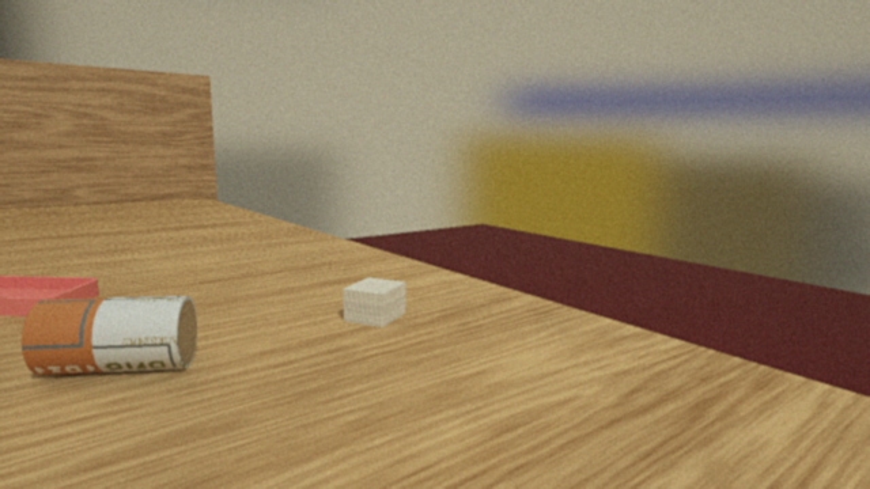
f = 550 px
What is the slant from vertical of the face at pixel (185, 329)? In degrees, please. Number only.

0

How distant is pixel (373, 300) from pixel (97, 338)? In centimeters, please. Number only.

13.4

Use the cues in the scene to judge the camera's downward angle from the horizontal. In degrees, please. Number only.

11

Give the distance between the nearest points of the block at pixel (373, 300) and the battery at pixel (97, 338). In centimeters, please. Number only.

8.1

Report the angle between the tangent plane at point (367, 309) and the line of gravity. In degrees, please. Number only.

0

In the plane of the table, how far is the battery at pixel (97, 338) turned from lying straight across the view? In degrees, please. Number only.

9

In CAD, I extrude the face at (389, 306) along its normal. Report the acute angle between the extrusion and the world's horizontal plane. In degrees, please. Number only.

0

